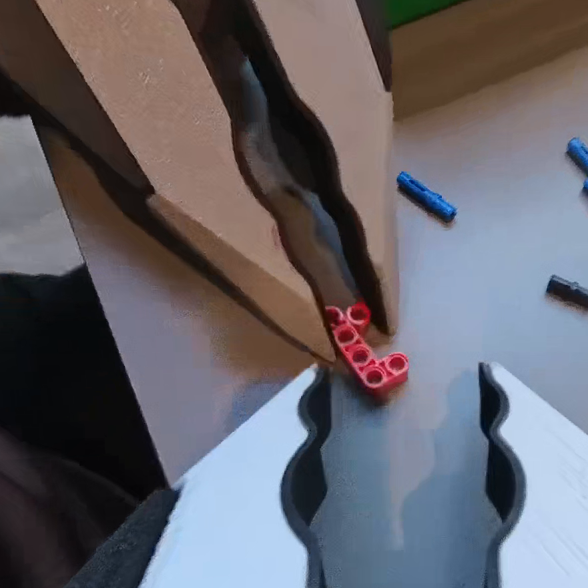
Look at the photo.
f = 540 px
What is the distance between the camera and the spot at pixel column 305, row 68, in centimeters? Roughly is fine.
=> 15 centimeters
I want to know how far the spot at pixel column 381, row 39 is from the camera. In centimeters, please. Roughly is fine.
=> 15 centimeters
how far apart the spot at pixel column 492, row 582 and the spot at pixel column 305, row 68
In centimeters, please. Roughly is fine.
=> 12 centimeters
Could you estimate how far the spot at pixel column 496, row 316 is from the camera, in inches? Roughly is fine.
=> 7 inches
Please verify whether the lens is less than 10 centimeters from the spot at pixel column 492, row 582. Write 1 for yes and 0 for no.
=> 1
